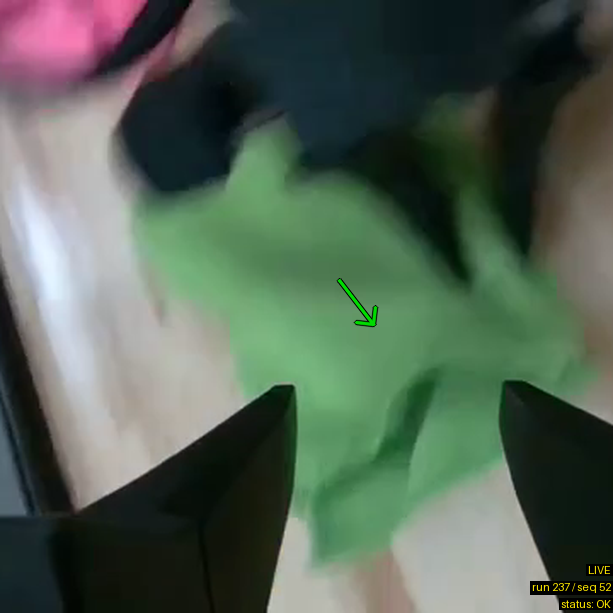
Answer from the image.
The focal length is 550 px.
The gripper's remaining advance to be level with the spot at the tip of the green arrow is 4.7 inches.
